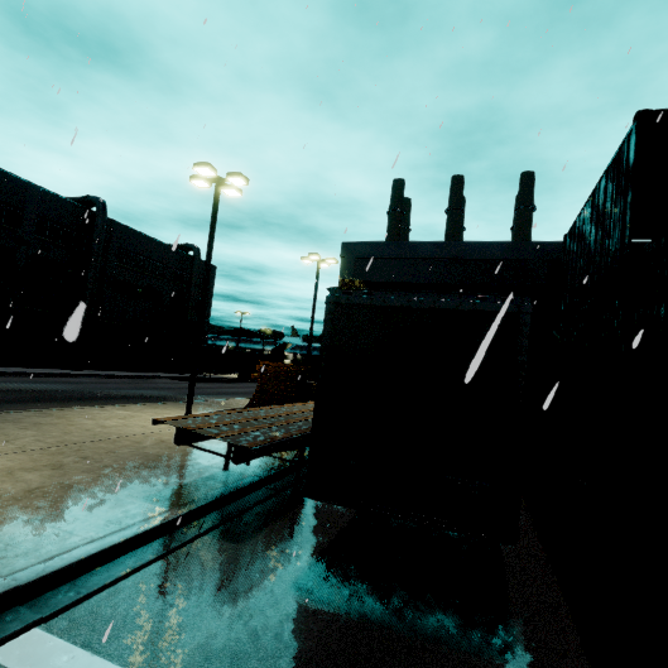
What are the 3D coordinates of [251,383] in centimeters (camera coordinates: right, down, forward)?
(-1051, 637, 5133)

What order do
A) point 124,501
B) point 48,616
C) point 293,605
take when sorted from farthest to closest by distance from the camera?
point 124,501, point 293,605, point 48,616

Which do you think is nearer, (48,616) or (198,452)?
(48,616)

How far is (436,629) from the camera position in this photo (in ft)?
15.7

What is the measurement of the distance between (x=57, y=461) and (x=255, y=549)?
557 cm

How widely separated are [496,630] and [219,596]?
11.4ft

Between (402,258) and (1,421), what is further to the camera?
(402,258)

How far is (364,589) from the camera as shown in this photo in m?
5.51

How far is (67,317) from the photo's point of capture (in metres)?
36.6

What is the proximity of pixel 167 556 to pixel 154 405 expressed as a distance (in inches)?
580

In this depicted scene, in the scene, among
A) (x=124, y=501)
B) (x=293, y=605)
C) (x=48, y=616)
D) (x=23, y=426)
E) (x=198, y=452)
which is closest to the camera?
(x=48, y=616)

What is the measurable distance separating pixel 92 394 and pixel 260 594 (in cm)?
2199

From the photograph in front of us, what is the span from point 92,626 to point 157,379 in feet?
127

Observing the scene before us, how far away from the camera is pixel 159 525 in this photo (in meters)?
6.20

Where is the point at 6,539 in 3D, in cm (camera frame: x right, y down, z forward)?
(-433, 273, 527)

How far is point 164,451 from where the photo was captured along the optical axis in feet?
35.6

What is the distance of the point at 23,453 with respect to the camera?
9193 mm

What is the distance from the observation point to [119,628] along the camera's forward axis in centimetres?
421

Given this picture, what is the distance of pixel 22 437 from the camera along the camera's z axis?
10593 mm

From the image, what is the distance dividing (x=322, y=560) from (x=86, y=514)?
3.80 m

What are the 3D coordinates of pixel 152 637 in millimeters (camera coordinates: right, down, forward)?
(-1900, 3166, 4132)

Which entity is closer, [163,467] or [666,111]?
[666,111]

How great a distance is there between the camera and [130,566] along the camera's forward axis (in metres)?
5.31
